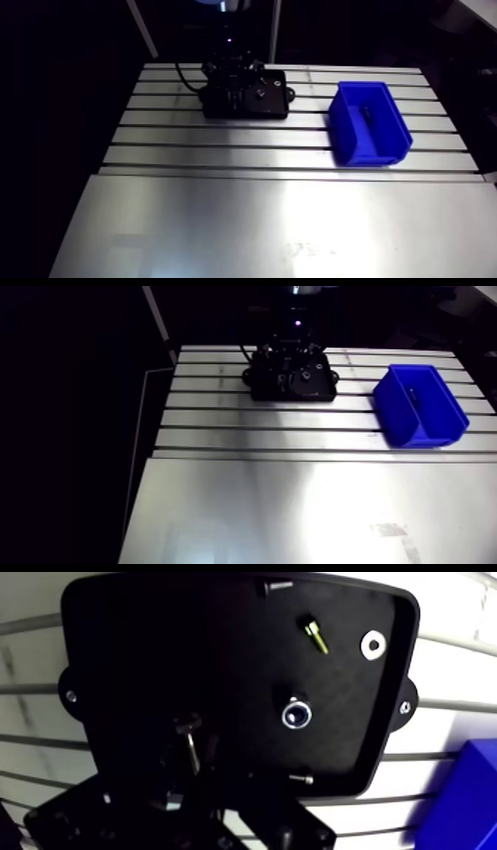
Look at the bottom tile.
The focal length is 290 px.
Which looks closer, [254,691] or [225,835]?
[225,835]

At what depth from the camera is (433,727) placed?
7.32 inches

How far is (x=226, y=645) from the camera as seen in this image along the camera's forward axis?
0.154 metres

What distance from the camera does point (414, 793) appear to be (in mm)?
224

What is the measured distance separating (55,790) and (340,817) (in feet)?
0.900

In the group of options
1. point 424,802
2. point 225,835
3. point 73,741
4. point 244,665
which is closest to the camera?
point 225,835

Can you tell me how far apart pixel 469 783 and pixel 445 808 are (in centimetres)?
4.1

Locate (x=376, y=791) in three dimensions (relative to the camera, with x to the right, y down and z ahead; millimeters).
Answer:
(112, 62, 219)

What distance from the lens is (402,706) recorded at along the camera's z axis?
0.166 m

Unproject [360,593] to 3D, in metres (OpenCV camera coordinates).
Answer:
(0.063, -0.069, 0.137)

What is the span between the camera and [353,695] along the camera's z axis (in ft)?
0.555

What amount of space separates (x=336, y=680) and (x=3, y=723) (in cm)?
27.4

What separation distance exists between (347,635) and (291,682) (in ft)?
0.144

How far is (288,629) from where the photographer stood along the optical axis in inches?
5.88

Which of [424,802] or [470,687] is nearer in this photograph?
[470,687]

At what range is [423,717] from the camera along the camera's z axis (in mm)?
182

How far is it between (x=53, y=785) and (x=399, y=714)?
0.993 feet

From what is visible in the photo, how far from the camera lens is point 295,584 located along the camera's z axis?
0.136 meters

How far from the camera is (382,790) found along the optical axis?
8.64 inches

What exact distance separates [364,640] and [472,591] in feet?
0.306

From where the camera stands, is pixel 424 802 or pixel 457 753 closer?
pixel 457 753

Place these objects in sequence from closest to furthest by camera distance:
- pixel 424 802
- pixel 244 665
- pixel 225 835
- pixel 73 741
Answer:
pixel 225 835, pixel 244 665, pixel 73 741, pixel 424 802

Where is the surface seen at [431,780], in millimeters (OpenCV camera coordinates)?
(172, 58, 217)
